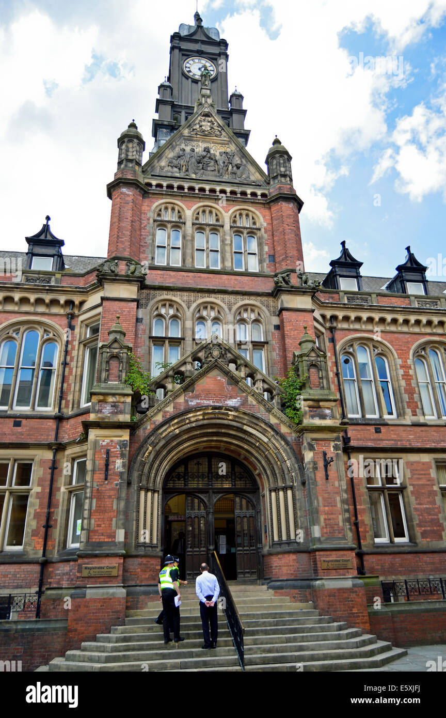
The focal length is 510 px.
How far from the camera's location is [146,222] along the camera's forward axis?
1966cm

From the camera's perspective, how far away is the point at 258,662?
33.7 feet

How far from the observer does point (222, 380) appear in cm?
1513

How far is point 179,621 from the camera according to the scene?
11.1 m

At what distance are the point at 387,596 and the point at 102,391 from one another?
36.4 ft

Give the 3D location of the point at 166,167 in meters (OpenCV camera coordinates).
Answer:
(-2.32, -7.84, 20.94)

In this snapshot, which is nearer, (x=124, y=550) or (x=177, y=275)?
(x=124, y=550)

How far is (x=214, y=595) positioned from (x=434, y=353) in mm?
15172

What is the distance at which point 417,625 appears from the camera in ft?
47.4

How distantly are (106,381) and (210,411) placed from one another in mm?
3082

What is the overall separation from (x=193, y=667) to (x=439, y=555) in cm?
1104

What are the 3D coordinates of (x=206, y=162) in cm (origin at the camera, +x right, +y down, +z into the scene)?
(-69, -826, 2153)

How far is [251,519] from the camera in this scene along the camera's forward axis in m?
15.7

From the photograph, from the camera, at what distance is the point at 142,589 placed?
12.8m

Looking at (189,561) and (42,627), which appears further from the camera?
(189,561)

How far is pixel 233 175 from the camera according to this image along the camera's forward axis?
70.3ft

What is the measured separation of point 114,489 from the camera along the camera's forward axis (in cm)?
1326

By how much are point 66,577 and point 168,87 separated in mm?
32640

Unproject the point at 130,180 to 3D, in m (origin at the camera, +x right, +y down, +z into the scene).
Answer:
(-3.54, -6.80, 19.48)
